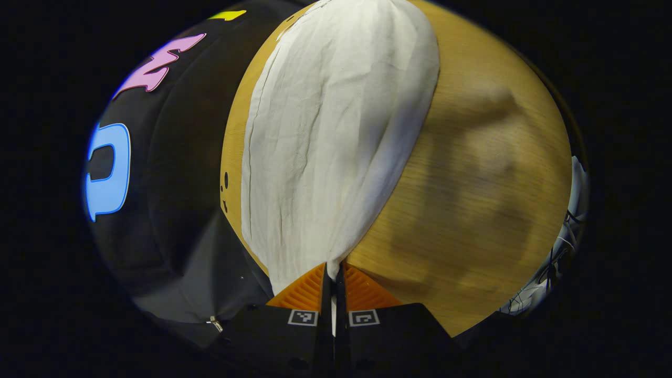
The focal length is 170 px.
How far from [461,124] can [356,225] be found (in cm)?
10.6

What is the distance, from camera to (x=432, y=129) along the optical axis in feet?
0.280

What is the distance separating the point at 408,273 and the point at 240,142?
1.325 feet

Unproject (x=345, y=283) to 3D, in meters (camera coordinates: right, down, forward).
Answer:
(0.007, 0.072, 0.100)

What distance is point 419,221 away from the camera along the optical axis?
0.095 m

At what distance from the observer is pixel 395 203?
0.106 metres

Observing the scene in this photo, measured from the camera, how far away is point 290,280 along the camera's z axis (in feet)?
0.622

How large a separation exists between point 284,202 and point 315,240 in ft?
0.217

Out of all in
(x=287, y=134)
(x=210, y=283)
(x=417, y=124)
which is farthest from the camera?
(x=210, y=283)

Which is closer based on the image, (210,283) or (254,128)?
(254,128)

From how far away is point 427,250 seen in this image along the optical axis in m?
0.090

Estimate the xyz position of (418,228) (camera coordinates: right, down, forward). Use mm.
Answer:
(53, 26, 95)

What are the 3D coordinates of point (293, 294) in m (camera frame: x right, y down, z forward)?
(-0.027, 0.073, 0.085)

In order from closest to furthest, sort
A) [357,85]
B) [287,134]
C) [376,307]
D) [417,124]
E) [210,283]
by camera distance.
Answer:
[376,307]
[417,124]
[357,85]
[287,134]
[210,283]

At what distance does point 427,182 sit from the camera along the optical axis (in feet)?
0.299

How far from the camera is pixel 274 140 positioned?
8.01 inches

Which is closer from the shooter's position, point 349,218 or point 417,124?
point 417,124

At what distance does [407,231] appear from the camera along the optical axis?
0.100 m

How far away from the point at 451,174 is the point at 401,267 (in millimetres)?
78

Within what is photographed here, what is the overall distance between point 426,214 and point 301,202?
0.394 ft

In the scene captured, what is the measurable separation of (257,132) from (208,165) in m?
0.377

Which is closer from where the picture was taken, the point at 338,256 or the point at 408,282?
the point at 408,282

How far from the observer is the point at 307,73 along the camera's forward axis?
0.152m
